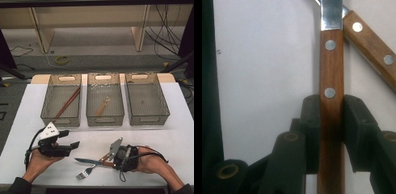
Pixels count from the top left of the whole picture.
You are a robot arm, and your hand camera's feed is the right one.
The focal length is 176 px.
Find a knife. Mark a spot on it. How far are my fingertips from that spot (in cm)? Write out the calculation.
Where the fingertips would meet: at (329, 107), depth ≈ 11.2 cm
Knife: at (331, 81), depth ≈ 8.7 cm
Ahead = object depth - fingertip depth = 8.7 - 11.2 = -2.5 cm
Right of the fingertips ≈ -0.1 cm
Down from the fingertips ≈ -1.4 cm
Total distance = √(ahead² + right² + down²) = √((-2.5)² + (-0.1)² + (-1.4)²) = 2.9 cm
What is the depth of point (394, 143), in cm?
6.4
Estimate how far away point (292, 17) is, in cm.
11.6
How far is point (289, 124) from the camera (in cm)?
11.2
